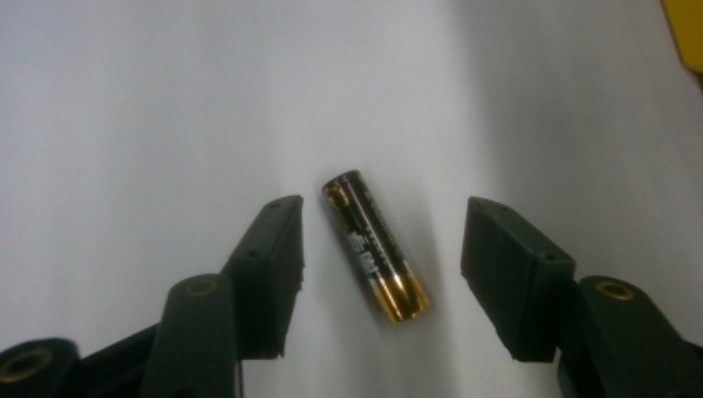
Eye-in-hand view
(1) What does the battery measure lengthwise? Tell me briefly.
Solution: The longest side of the battery is approximately 49 millimeters.
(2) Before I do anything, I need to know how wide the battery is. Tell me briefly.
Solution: The real width of the battery is roughly 12 millimeters.
